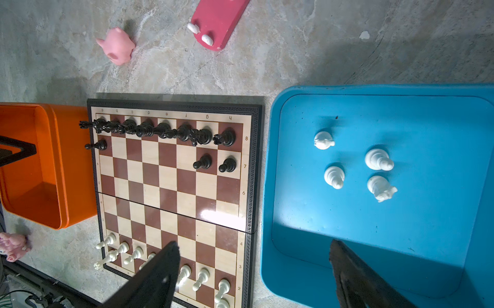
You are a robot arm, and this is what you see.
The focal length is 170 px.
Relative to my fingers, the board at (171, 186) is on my left.
